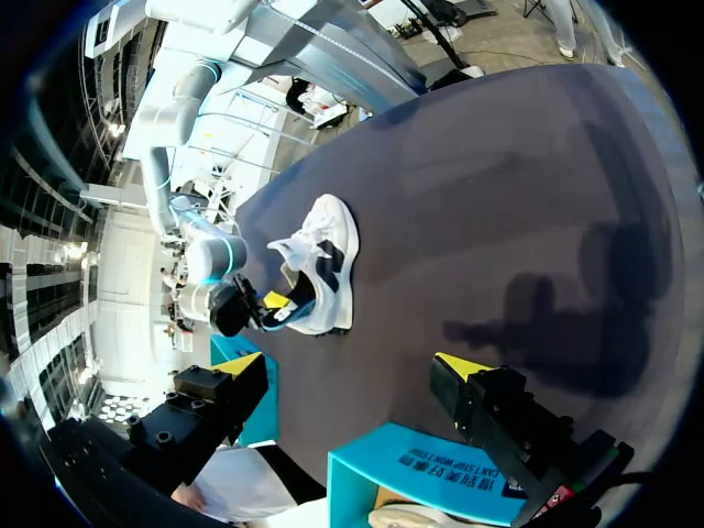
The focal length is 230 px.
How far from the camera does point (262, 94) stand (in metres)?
2.46

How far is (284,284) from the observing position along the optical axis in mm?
652

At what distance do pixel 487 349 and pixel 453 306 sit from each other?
81mm

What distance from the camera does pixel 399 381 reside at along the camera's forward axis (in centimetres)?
35.1

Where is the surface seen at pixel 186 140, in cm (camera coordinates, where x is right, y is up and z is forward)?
(-43.4, 34.2, 43.1)

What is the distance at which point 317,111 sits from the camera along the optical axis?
2.09m

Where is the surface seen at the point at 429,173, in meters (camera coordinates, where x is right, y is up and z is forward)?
(0.137, 0.165, 0.361)

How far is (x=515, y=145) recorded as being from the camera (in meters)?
0.25

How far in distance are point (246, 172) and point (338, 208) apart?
3594mm

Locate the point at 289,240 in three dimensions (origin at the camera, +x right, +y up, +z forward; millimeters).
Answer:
(-103, 49, 388)

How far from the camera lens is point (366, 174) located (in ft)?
1.54

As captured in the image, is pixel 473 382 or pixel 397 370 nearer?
pixel 473 382

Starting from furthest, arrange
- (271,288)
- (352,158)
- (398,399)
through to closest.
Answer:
1. (271,288)
2. (352,158)
3. (398,399)

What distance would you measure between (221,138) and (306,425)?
14.032 ft

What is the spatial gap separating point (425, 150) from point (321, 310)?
1.145ft

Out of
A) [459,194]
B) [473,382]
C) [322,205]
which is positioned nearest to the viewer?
[473,382]

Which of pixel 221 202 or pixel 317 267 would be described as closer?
pixel 317 267

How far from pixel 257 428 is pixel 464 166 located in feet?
2.80

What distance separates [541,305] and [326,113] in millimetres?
2430

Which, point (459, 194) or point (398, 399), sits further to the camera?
point (398, 399)

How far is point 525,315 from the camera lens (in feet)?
0.76

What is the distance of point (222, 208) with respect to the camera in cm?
402.1

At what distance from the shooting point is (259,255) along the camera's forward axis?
0.82 meters
